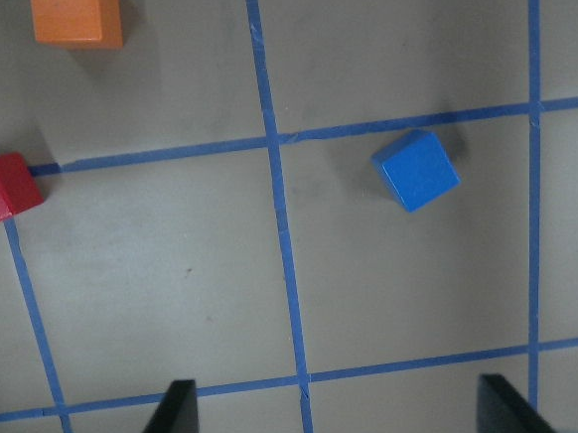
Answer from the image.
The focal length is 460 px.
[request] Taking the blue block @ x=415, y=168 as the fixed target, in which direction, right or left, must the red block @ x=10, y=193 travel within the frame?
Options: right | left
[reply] right
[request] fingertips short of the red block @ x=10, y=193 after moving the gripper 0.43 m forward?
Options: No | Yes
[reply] No
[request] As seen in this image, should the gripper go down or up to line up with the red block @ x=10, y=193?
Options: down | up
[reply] up
